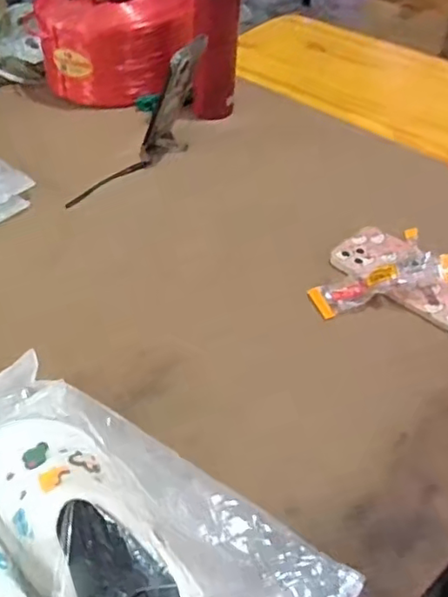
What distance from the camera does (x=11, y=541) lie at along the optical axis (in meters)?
0.366

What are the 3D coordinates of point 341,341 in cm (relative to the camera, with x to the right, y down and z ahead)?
(11.9, 4.8, 63.1)

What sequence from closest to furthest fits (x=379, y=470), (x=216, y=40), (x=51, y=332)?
(x=379, y=470) → (x=51, y=332) → (x=216, y=40)

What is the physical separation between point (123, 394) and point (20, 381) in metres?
0.104

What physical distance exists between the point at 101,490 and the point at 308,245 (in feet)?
1.364

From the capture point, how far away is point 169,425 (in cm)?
57.0

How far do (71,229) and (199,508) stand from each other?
424 mm

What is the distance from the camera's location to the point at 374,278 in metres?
0.646

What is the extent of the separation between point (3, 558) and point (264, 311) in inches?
15.16

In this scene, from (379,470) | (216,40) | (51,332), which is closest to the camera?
(379,470)

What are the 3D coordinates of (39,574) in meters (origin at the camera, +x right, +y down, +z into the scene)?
(-0.123, 0.186, 0.356)

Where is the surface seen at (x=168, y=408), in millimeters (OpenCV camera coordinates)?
(-58, 114, 578)

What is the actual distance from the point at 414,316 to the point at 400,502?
0.209m

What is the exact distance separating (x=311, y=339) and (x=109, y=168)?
1.239 ft

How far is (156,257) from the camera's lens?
2.394 ft

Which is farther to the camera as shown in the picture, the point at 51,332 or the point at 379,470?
the point at 51,332

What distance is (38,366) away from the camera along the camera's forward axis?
1.860 ft

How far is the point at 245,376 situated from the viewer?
61.2 centimetres

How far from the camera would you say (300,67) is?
1071 millimetres

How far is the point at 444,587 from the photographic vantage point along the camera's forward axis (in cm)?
64.8

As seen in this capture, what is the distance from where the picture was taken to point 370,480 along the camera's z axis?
52.6 cm

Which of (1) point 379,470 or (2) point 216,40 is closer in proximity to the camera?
(1) point 379,470
